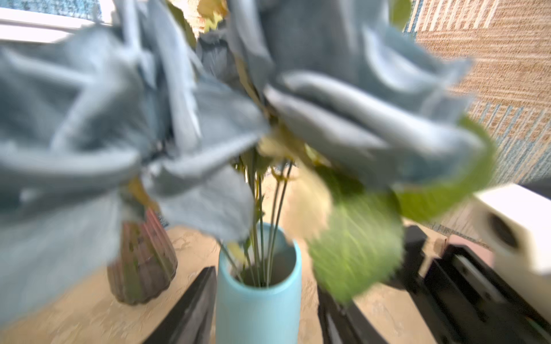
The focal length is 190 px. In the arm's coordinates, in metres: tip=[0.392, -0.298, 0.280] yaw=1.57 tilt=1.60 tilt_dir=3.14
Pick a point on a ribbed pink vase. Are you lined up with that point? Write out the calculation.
Ribbed pink vase: pixel (143, 261)
Going straight down, the gripper lands: below the image
Offset right in the image ≈ -0.182 m
Offset up in the image ≈ 0.155 m
Image right, in the arm's axes = (cos(yaw), sin(yaw)) = (cos(1.57), sin(1.57)) = (0.001, 1.000)
Image up, in the arm's axes = (-sin(yaw), cos(yaw)) = (-1.000, 0.001)
Move = offset right × image right + offset up × image up = -0.182 × (0.001, 1.000) + 0.155 × (-1.000, 0.001) = (-0.155, -0.182) m
Goal = tip + move = (0.392, -0.298) + (-0.155, -0.182) = (0.237, -0.480) m
Distance to move = √((-0.155)² + (-0.182)²) = 0.239 m
Lined up (within 0.02 m)? 0.239 ≥ 0.02, so no
